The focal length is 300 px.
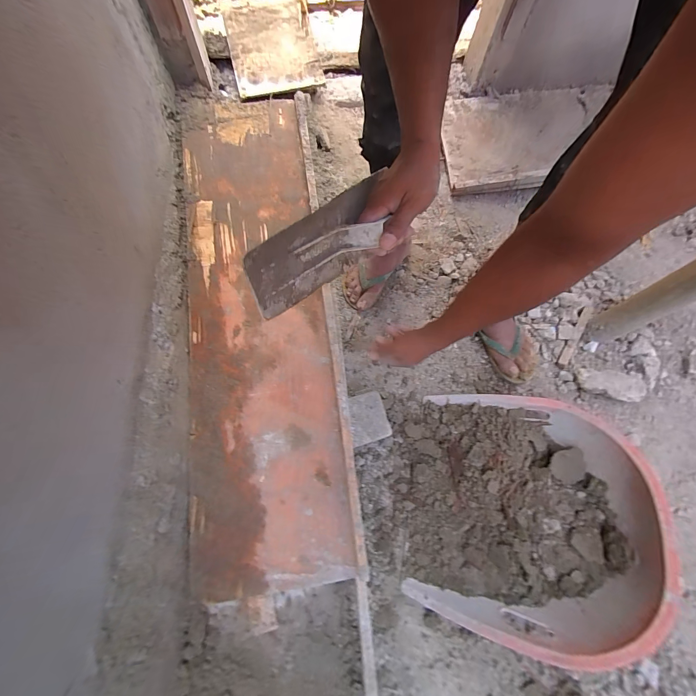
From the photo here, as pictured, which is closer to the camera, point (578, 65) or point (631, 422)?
point (631, 422)

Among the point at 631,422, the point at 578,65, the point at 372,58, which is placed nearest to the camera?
the point at 372,58

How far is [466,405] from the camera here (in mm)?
677

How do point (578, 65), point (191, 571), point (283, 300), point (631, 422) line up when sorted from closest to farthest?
point (283, 300) < point (191, 571) < point (631, 422) < point (578, 65)

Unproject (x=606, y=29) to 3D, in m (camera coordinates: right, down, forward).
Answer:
(0.683, -0.842, 0.801)

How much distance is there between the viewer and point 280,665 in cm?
50.8

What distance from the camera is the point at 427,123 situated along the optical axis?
0.358 m

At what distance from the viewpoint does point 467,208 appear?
2.947ft

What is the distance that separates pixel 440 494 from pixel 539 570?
22.6 centimetres

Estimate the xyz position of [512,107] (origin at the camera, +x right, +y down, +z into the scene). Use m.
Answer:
(0.500, -0.729, 0.920)

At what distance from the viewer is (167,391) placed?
0.556 meters

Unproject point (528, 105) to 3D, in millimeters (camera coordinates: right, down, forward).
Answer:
(550, -739, 924)

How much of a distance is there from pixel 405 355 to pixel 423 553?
394 millimetres

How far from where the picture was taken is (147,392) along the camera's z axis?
523 millimetres

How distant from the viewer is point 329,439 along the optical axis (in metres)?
0.589

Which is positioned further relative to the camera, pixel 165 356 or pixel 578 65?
pixel 578 65

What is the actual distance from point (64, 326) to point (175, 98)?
755 mm

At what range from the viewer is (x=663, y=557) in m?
0.486

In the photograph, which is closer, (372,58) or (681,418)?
(372,58)

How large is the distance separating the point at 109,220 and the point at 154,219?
0.145m

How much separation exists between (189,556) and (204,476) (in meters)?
0.132

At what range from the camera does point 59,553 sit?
37.6 cm

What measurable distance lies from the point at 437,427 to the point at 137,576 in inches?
22.62
